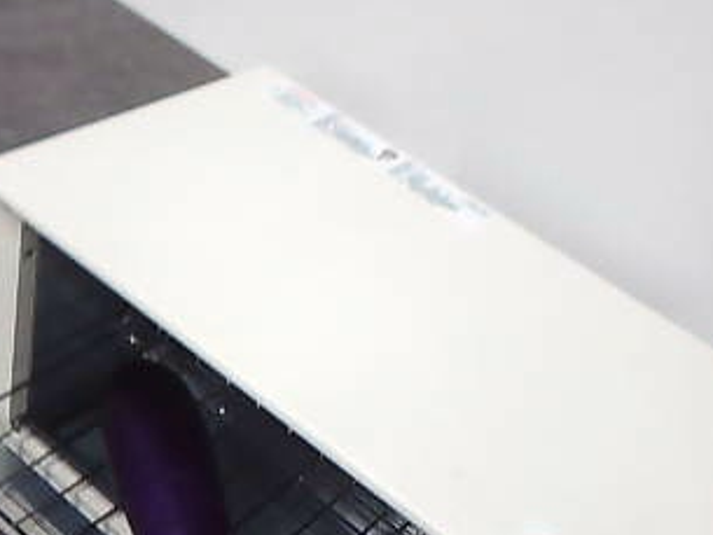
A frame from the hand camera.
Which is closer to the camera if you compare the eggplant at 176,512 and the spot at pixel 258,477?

the eggplant at 176,512

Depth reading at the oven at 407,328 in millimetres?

462 mm

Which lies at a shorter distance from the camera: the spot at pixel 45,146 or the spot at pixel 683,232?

the spot at pixel 45,146

